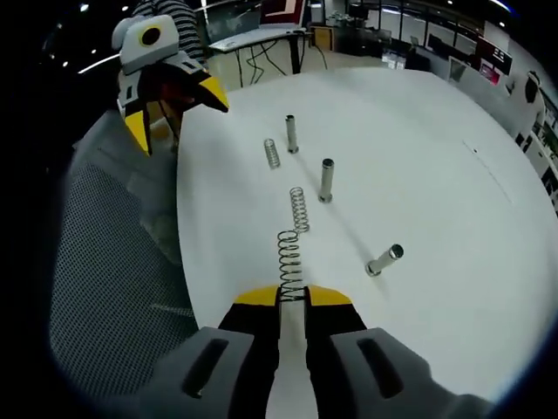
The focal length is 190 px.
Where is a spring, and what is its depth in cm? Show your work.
Location: (293, 270)
Edges: (280, 266), (301, 265)
Apparent span = √((301 - 280)² + (266 - 265)²) = 21 px
Physical span ≈ 2.1 cm
Depth = focal length · physical span / apparent span = 190 · 2.1 / 21 = 19.0 cm
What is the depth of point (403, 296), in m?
0.14
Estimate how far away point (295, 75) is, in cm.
46.7
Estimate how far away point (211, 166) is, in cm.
27.1
